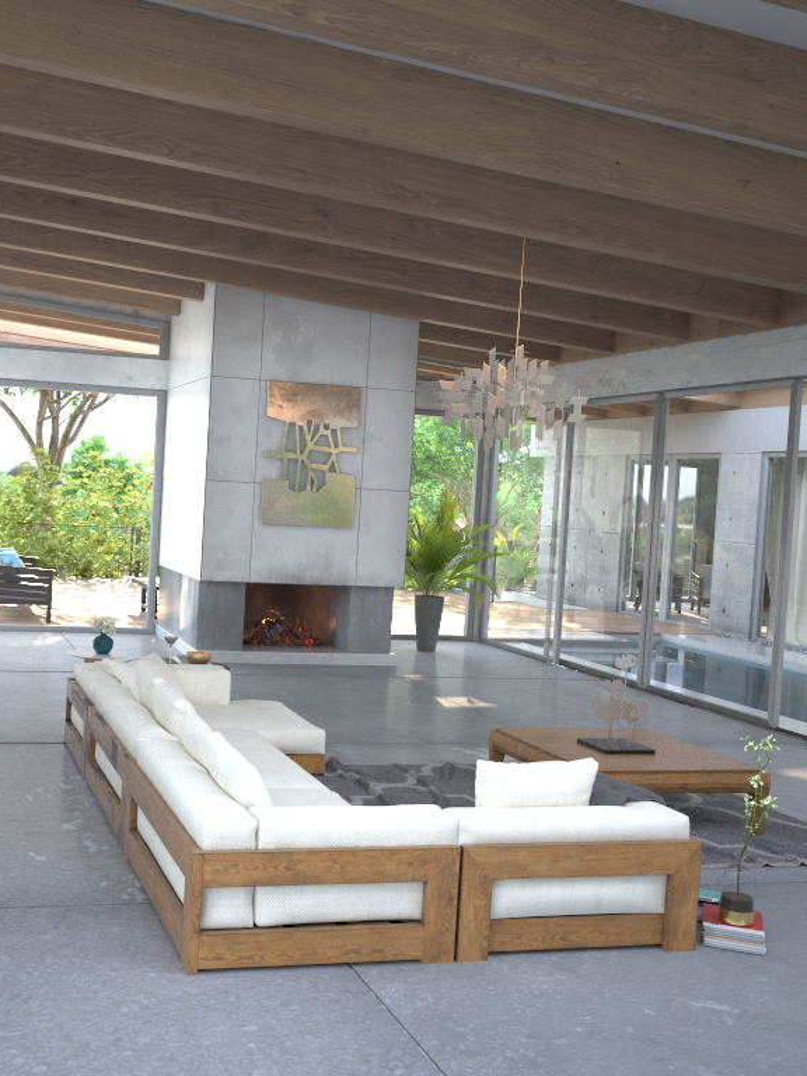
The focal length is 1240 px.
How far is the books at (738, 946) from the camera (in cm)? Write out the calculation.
Edge pixels: (703, 941), (766, 950)
Actual span ≈ 24.7 cm
Span in the image = √((766 − 703)² + (950 − 941)²) = 64 px
Depth = focal length × actual span ÷ span in the image = 1240 × 24.7 ÷ 64 = 478.6 cm
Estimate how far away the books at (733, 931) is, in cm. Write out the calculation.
Edge pixels: (703, 931), (763, 926)
Actual span ≈ 23.9 cm
Span in the image = √((763 − 703)² + (931 − 926)²) = 60 px
Depth = focal length × actual span ÷ span in the image = 1240 × 23.9 ÷ 60 = 493.9 cm
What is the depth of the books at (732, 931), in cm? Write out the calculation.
Edge pixels: (703, 920), (764, 929)
Actual span ≈ 24.2 cm
Span in the image = √((764 − 703)² + (929 − 920)²) = 62 px
Depth = focal length × actual span ÷ span in the image = 1240 × 24.2 ÷ 62 = 484.0 cm
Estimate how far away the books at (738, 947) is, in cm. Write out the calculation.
Edge pixels: (704, 941), (766, 950)
Actual span ≈ 24.6 cm
Span in the image = √((766 − 704)² + (950 − 941)²) = 63 px
Depth = focal length × actual span ÷ span in the image = 1240 × 24.6 ÷ 63 = 484.2 cm
